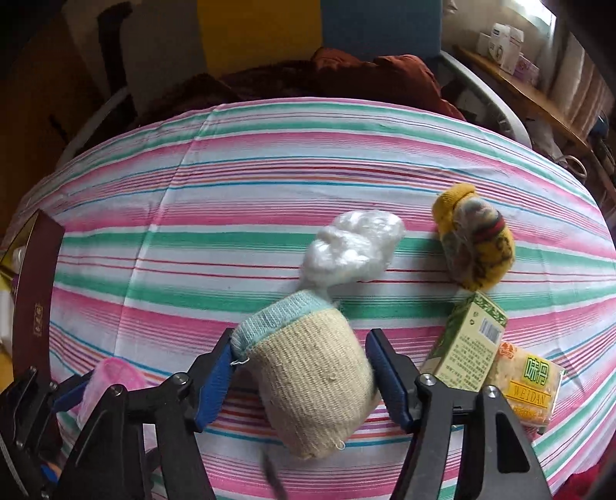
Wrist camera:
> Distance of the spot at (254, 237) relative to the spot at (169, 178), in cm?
12 cm
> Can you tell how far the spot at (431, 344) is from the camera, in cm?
It's roughly 12 cm from the lens.
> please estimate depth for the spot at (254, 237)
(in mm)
That's 157 mm.
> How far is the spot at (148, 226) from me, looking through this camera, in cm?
Looks like 17 cm.
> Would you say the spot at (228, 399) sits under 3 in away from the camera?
No.
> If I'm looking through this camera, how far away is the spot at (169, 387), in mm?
It's about 67 mm away.
